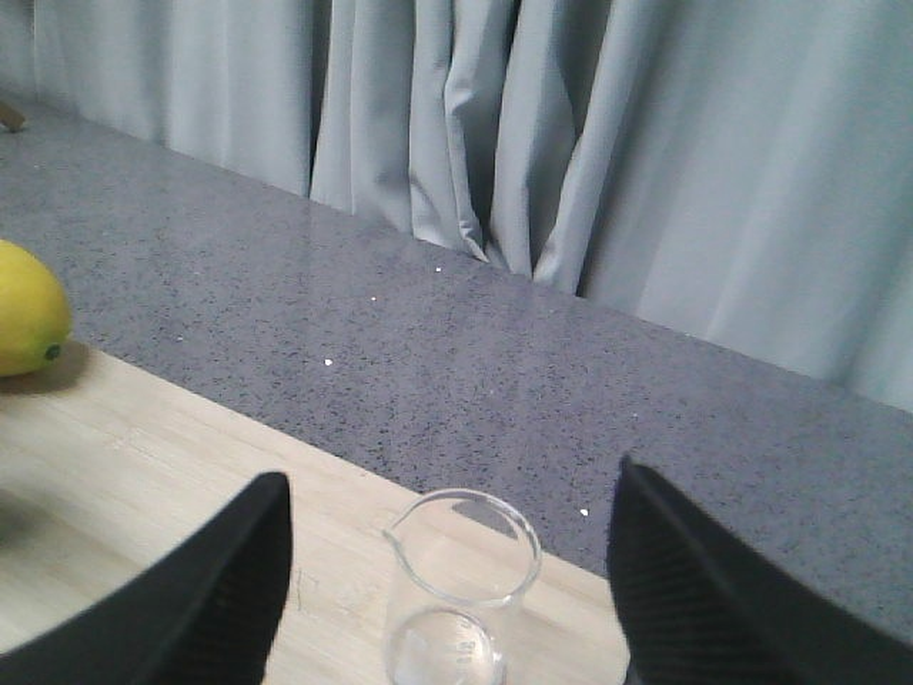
Query: Must the jaws be moved left so they line up with the lemon? (yes/no)
Result: yes
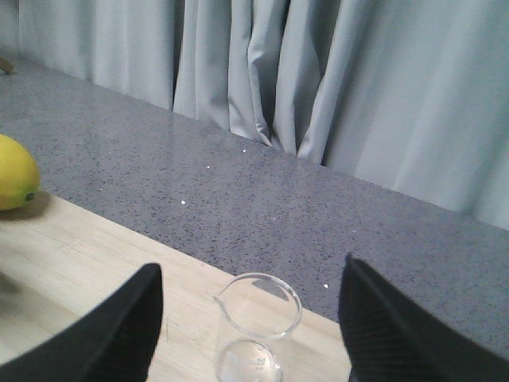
Query: Must the jaws be moved left so they line up with the lemon? (yes/no)
Result: yes
